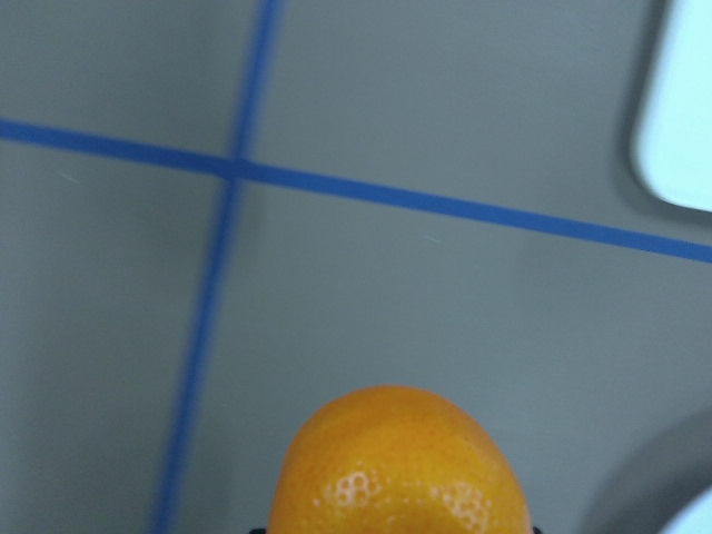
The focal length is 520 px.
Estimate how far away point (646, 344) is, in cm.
31.1
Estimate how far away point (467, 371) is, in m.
0.297
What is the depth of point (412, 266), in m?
0.286
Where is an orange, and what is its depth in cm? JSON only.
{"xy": [389, 461], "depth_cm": 12.8}
